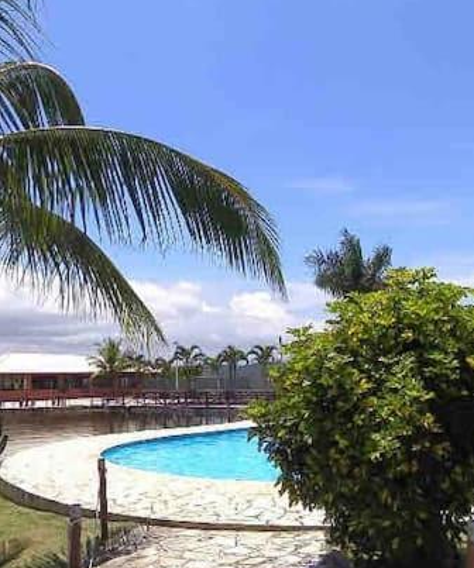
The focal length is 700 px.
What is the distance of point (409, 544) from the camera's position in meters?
5.90

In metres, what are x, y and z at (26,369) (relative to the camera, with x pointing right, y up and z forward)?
(-12.45, -4.90, 41.71)

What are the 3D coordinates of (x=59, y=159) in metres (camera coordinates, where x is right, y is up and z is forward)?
(-1.52, 1.07, 5.85)

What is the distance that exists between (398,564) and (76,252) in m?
4.12

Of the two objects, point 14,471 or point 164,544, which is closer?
point 164,544

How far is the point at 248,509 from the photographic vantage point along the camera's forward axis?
9.48 m

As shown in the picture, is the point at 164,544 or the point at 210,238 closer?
the point at 210,238

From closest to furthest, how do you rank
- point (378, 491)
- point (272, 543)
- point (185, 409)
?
point (378, 491) < point (272, 543) < point (185, 409)

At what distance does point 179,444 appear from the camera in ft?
65.1

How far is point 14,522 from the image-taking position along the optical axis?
9538mm

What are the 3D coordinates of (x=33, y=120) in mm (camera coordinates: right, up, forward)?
(-1963, 1580, 6528)

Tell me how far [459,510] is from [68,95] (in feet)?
16.7

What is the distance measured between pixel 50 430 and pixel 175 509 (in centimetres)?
1648

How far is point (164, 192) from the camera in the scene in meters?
6.25

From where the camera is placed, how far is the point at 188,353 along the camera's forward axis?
199 feet

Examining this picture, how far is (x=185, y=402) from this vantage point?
112 feet

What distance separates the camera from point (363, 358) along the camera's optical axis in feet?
19.5

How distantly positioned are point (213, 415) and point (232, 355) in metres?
29.5

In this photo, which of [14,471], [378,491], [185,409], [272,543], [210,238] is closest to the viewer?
[378,491]

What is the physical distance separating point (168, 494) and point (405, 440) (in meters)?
5.87

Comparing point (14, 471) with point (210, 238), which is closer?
point (210, 238)

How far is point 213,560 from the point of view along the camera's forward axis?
7.51 metres

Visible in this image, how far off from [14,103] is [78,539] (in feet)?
12.5
